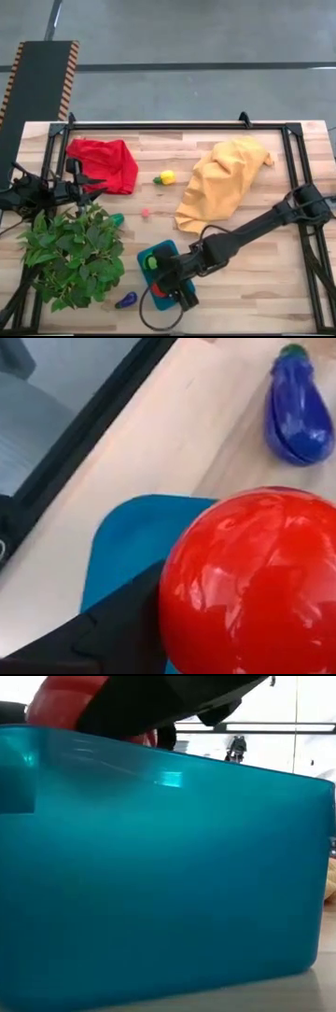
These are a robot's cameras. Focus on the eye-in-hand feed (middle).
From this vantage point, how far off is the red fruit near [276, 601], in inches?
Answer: 2.8 in
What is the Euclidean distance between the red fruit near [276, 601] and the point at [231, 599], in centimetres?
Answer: 0.9 cm
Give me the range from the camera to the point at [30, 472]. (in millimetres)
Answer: 226 mm
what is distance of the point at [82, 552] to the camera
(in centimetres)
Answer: 20.5 cm
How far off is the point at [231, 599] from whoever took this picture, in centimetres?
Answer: 7.3 cm
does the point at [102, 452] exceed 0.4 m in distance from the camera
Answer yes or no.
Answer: no
